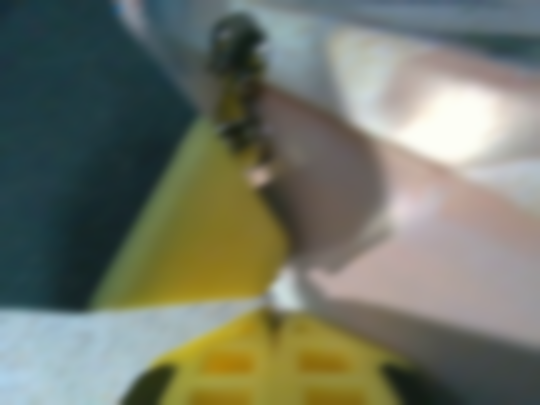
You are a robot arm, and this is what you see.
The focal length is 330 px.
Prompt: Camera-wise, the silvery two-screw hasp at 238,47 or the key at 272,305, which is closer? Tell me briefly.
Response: The silvery two-screw hasp, I think.

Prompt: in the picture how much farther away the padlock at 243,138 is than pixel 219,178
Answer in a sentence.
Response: It's 0.024 m deeper.

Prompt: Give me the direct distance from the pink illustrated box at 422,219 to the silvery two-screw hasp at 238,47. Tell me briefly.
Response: About 0.050 m, straight-line.

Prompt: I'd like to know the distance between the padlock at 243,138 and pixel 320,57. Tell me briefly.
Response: roughly 0.030 m

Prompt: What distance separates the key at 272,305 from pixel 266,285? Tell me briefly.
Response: approx 0.014 m

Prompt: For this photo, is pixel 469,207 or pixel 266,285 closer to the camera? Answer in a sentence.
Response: It's pixel 469,207.

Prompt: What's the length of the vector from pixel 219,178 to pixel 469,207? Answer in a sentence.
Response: I get 0.041 m.

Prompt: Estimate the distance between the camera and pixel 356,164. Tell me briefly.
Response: Depth: 0.066 m.

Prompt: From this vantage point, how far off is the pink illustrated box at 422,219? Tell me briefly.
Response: 0.058 m.

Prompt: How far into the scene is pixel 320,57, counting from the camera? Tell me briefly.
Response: Around 0.062 m.

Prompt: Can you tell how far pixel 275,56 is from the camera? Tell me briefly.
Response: About 0.064 m.

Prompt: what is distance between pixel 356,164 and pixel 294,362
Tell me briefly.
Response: 0.041 m or so.

